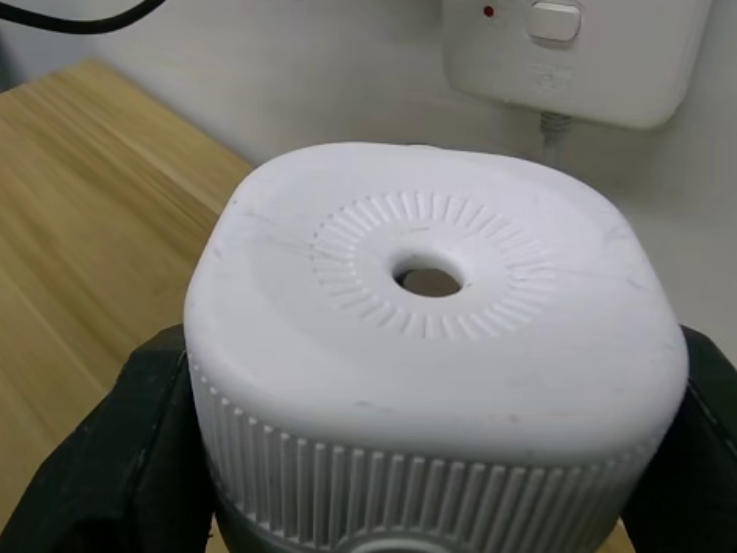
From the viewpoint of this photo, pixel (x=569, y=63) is 7.9 inches away.
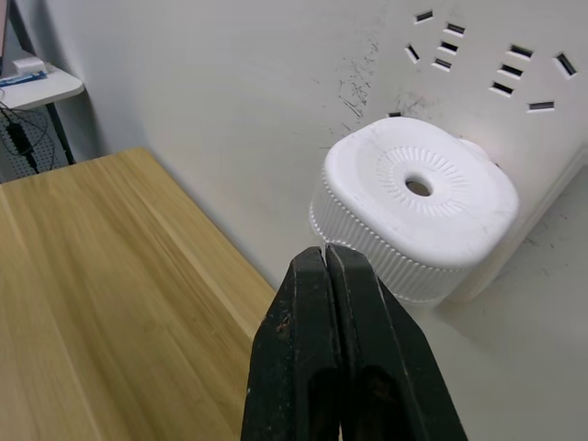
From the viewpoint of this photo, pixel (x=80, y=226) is 16.6 inches away.
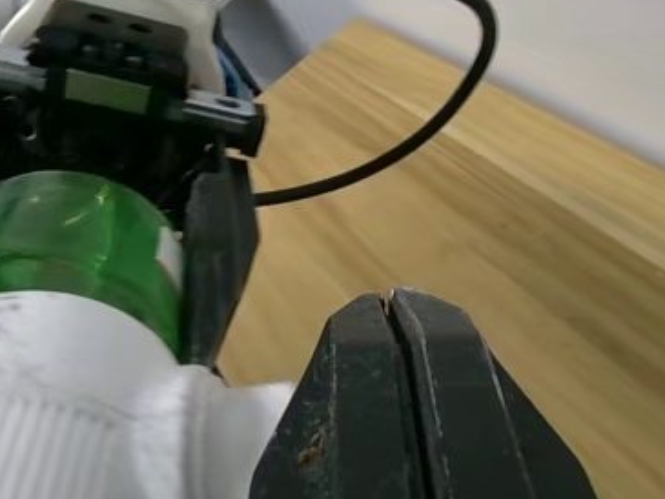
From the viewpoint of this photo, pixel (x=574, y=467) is 2.6 inches away.
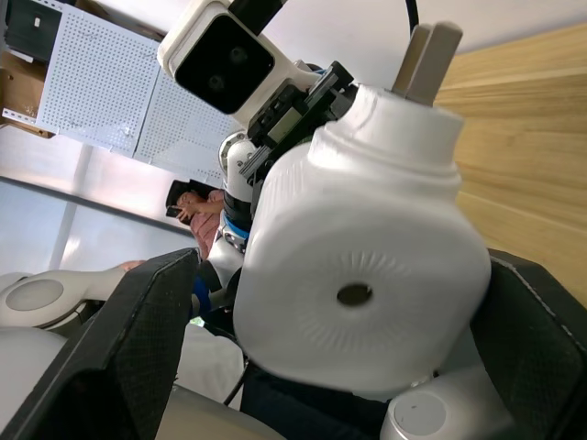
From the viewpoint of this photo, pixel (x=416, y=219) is 2.9 inches away.
